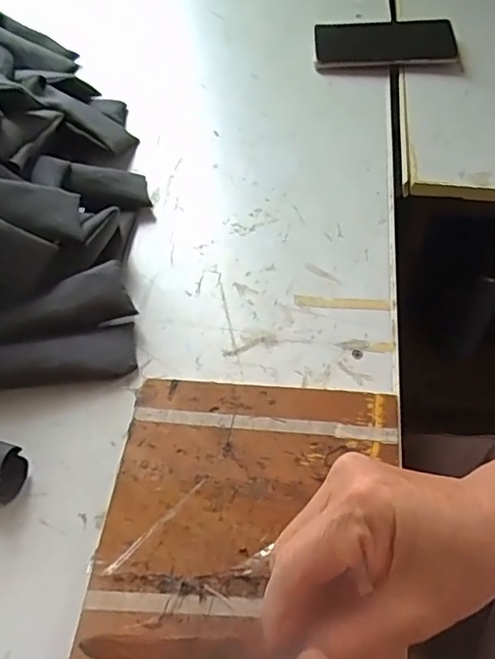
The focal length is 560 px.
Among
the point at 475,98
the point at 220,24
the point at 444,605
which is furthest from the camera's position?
the point at 220,24

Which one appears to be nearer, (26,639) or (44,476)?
(26,639)

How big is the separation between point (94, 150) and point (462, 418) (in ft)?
2.760

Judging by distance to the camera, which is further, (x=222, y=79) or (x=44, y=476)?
(x=222, y=79)

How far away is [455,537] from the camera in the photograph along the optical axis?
8.30 inches

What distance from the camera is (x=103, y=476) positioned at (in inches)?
15.38

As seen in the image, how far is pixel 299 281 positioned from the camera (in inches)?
17.90

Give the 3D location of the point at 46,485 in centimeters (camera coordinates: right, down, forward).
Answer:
(-12.2, 9.7, 39.4)

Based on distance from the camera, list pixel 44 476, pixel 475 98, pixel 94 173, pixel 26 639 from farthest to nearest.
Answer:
pixel 475 98 > pixel 94 173 > pixel 44 476 > pixel 26 639

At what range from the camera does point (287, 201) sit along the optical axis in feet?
1.639

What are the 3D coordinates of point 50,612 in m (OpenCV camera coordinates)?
(-0.106, 0.158, 0.357)

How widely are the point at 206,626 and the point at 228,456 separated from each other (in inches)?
3.69

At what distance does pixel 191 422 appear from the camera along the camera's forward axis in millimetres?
392

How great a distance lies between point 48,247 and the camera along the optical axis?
0.425 meters

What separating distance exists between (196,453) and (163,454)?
0.020 m

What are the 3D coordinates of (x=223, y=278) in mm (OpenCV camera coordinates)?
(-16, -43, 461)

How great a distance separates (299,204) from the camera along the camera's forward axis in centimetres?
49.7

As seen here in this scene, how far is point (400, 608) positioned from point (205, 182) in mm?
402

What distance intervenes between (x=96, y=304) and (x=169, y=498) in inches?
5.78

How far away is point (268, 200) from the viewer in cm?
49.9

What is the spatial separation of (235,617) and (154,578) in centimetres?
5.2

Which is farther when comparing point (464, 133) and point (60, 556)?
point (464, 133)

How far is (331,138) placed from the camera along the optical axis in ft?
1.741
